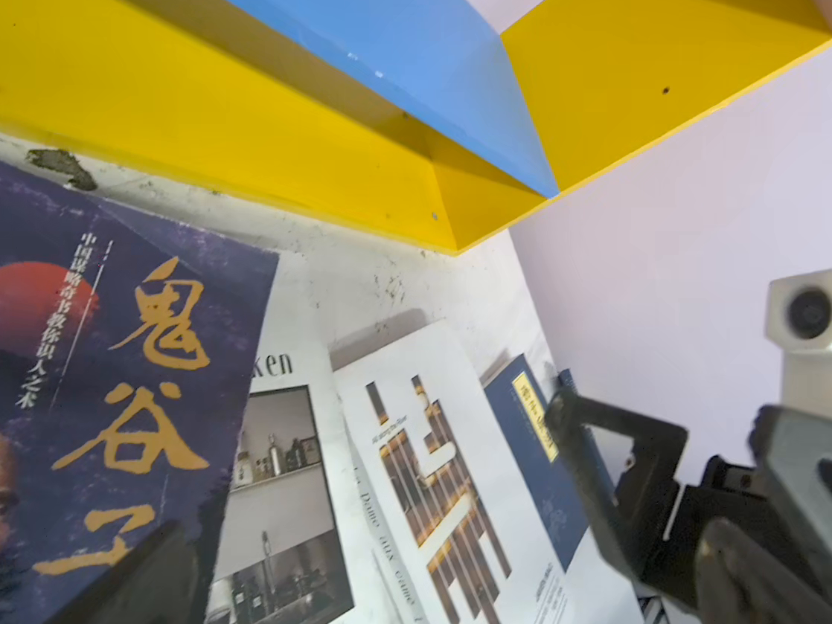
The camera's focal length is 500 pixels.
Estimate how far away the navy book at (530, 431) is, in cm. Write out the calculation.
Actual span: about 19.7 cm
Opposite edges: (503, 370), (579, 542)
Span in pixels = sqrt((579 - 503)^2 + (542 - 370)^2) = 188 px
Distance from the camera = focal length * actual span / span in pixels = 500 * 19.7 / 188 = 52.4 cm
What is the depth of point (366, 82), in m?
0.287
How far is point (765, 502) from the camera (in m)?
0.212
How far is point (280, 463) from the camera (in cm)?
25.9
